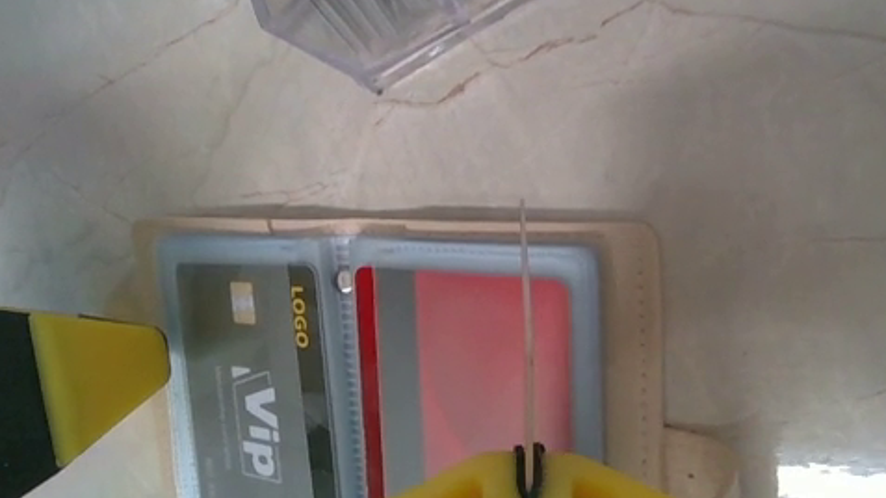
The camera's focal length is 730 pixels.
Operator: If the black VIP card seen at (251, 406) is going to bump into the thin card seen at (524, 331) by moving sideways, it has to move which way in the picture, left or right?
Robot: right
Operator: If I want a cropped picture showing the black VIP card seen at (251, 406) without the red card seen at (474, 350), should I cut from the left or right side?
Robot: right
